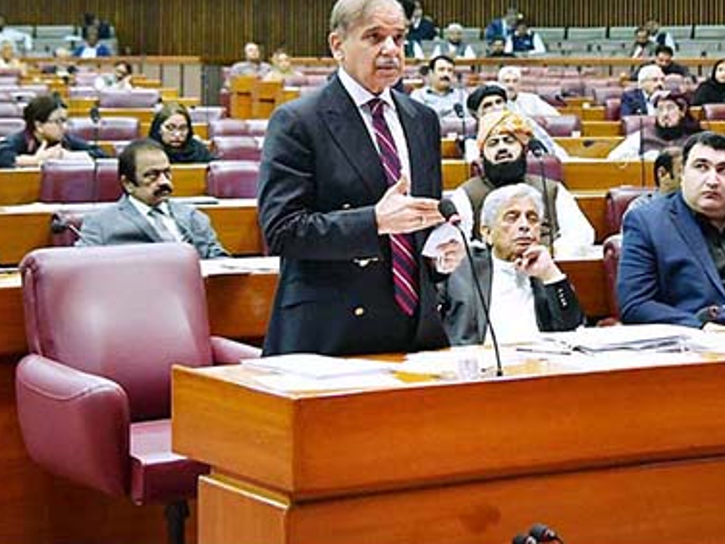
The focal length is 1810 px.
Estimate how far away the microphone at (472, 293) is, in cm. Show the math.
Edges: (459, 221), (465, 346)
True span across the line of sight ≈ 25.4 cm
Apparent span = √((465 − 459)² + (346 − 221)²) = 125 px
Depth = focal length × true span ÷ apparent span = 1810 × 25.4 ÷ 125 = 367.8 cm
